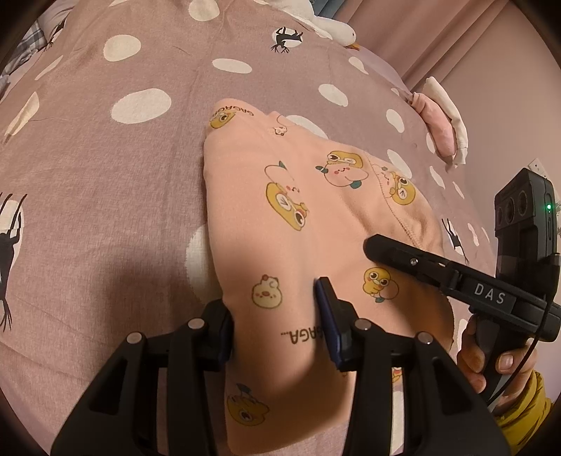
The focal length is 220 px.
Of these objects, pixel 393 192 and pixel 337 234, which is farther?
pixel 393 192

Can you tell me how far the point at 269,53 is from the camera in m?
0.321

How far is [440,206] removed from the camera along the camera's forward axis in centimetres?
34.5

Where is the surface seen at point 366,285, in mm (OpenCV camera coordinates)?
(59, 38, 138)

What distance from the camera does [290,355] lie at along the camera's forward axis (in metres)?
0.074

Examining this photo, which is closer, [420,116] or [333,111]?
[333,111]

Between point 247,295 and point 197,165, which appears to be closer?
point 247,295

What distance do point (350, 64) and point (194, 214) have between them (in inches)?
20.79

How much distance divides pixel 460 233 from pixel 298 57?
50.5 cm

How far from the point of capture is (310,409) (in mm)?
64

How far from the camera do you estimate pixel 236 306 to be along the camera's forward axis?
85mm

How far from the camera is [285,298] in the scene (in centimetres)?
8.6

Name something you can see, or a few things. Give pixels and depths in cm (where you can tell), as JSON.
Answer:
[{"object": "white plush toy", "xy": [329, 27]}, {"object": "peach garment", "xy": [280, 218], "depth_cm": 10.7}, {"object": "mauve polka-dot bedspread", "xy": [105, 168], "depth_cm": 11.7}]

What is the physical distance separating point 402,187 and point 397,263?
0.082 m

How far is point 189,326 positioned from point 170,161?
127 mm

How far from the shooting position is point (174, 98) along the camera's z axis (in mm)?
184

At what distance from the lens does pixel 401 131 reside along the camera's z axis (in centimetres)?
44.1

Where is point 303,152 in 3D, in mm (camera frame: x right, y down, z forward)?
(19, -64, 170)
